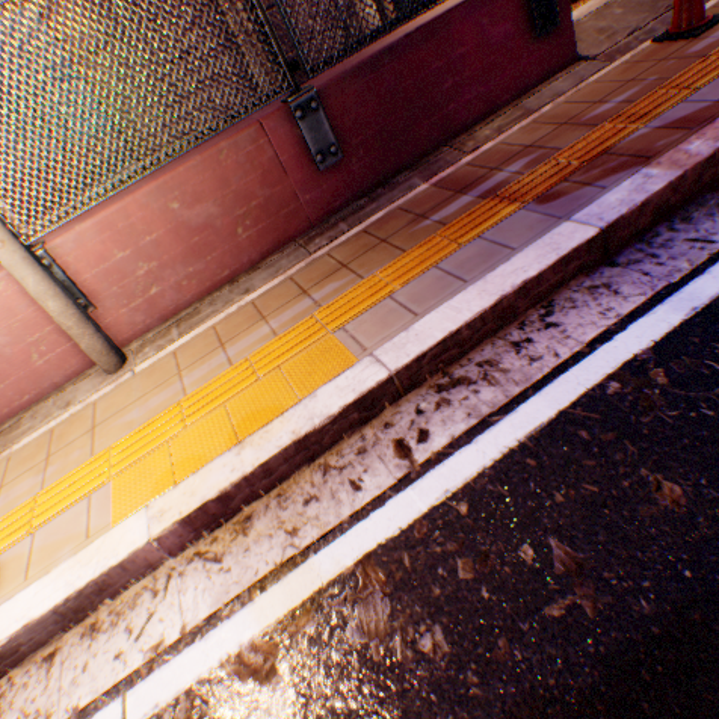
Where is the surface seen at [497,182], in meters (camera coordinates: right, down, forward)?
(0.99, -1.30, 3.49)

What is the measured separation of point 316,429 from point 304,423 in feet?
0.24

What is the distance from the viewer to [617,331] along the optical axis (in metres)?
2.36

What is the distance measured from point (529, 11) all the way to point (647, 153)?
6.94ft

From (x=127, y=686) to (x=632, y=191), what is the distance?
344 cm

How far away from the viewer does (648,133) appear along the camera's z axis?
3.15m

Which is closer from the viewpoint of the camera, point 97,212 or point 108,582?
point 108,582

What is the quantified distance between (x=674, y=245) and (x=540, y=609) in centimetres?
200

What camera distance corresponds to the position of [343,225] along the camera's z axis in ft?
13.0

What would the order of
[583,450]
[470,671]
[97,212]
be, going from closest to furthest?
[470,671]
[583,450]
[97,212]

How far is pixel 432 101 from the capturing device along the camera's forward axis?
4.09m

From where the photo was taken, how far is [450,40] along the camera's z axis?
12.9 feet

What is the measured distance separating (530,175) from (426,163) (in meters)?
1.12

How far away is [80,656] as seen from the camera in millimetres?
2167

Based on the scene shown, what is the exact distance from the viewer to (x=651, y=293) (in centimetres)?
243

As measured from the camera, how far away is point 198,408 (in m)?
2.85

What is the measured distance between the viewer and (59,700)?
6.74 feet

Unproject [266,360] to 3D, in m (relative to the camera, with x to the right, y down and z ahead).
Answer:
(-0.58, -0.01, 2.96)

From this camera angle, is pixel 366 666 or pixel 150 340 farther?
pixel 150 340

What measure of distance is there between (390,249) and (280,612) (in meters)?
2.33

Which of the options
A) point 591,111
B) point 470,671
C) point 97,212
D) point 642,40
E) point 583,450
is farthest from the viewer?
point 642,40

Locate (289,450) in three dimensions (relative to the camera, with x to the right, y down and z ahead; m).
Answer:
(-0.35, 0.43, 2.37)

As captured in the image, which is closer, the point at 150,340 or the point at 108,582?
the point at 108,582
